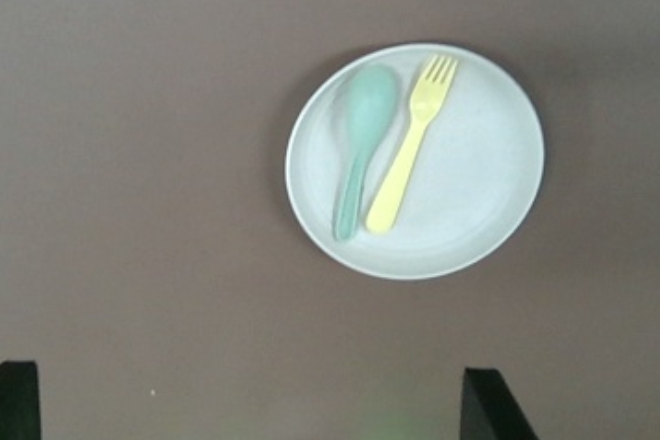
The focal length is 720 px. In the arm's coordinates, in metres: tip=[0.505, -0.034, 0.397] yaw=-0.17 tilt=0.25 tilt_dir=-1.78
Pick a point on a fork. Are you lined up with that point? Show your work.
Fork: at (433, 84)
Spot straight below the gripper: (287, 45)
Gap right in the picture: about 0.110 m
Gap up in the picture: about -0.031 m
Picture right, in the arm's axes = (cos(yaw), sin(yaw)) = (cos(-0.17), sin(-0.17)) = (0.986, -0.169)
Picture up, in the arm's axes = (-sin(yaw), cos(yaw)) = (0.169, 0.986)
Move = gap right * picture right + gap up * picture up = 0.110 * (0.986, -0.169) + (-0.031) * (0.169, 0.986) = (0.103, -0.049) m
New position = tip + move = (0.505, -0.034) + (0.103, -0.049) = (0.608, -0.083) m
Length of the move = sqrt(0.103^2 + (-0.049)^2) = 0.114 m
Lined up (within 0.02 m)? 0.114 >= 0.02, so no
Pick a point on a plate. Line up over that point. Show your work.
Plate: at (470, 195)
Spot straight below the gripper: (287, 45)
Gap right in the picture: about 0.145 m
Gap up in the picture: about -0.126 m
Picture right, in the arm's axes = (cos(yaw), sin(yaw)) = (cos(-0.17), sin(-0.17)) = (0.986, -0.169)
Picture up, in the arm's axes = (-sin(yaw), cos(yaw)) = (0.169, 0.986)
Move = gap right * picture right + gap up * picture up = 0.145 * (0.986, -0.169) + (-0.126) * (0.169, 0.986) = (0.122, -0.149) m
New position = tip + move = (0.505, -0.034) + (0.122, -0.149) = (0.627, -0.183) m
Length of the move = sqrt(0.122^2 + (-0.149)^2) = 0.193 m
Already lined up (within 0.02 m)? 0.193 >= 0.02, so no
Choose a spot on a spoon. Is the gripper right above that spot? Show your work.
Spoon: at (372, 91)
Spot straight below the gripper: (287, 45)
Gap right in the picture: about 0.062 m
Gap up in the picture: about -0.033 m
Picture right, in the arm's axes = (cos(yaw), sin(yaw)) = (cos(-0.17), sin(-0.17)) = (0.986, -0.169)
Picture up, in the arm's axes = (-sin(yaw), cos(yaw)) = (0.169, 0.986)
Move = gap right * picture right + gap up * picture up = 0.062 * (0.986, -0.169) + (-0.033) * (0.169, 0.986) = (0.056, -0.043) m
New position = tip + move = (0.505, -0.034) + (0.056, -0.043) = (0.561, -0.077) m
Length of the move = sqrt(0.056^2 + (-0.043)^2) = 0.071 m
Lined up (within 0.02 m)? 0.071 >= 0.02, so no
